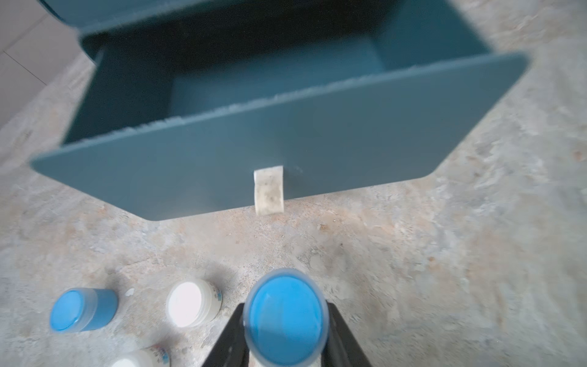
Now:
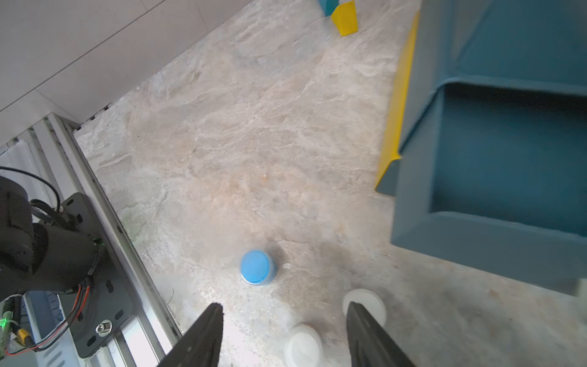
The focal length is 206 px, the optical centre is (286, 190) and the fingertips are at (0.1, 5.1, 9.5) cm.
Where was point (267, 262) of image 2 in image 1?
[81, 299]
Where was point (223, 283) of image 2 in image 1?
[58, 346]
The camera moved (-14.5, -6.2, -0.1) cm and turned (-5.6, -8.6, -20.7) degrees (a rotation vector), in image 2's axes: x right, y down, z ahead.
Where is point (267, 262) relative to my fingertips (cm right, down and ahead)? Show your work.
Match in image 1: (81, 299)
Lens distortion: small
Corrected for the turn = (81, 299) rotated by (5.6, 8.6, 20.7) degrees = (122, 202)
Disparity in x = 122 − 267 = -145 px
Pixels from centre = 122 − 286 = -164 px
Depth = (focal length × move right − pixels from centre × move ahead) / disparity = (206 × (-14.5) − (-164) × (-0.1)) / (-145) = (-2987 − 16.4) / (-145) = -3003.4 / (-145) = 20.7 cm
Right of the camera ≈ -1.9 cm
Down from the camera ≈ 6.8 cm
From the fingertips = (right, down, depth) − fingertips = (-1.9, 6.8, 20.7) − (0.1, 5.1, 9.5) = (-2.0, 1.7, 11.2) cm
Would closing now pinch that exact spot? no
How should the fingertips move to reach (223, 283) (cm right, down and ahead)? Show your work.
Match in image 1: (58, 346)
Lens distortion: small
Corrected for the turn = (58, 346) rotated by (5.6, 8.6, 20.7) degrees = (97, 230)
Disparity in x = 97 − 223 = -126 px
Pixels from centre = 97 − 286 = -189 px
Depth = (focal length × move right − pixels from centre × move ahead) / disparity = (206 × (-14.5) − (-189) × (-0.1)) / (-126) = (-2987 − 18.9) / (-126) = -3005.9 / (-126) = 23.9 cm
Right of the camera ≈ -7.3 cm
Down from the camera ≈ 9.9 cm
From the fingertips = (right, down, depth) − fingertips = (-7.3, 9.9, 23.9) − (0.1, 5.1, 9.5) = (-7.4, 4.8, 14.4) cm
Would closing now pinch that exact spot? no
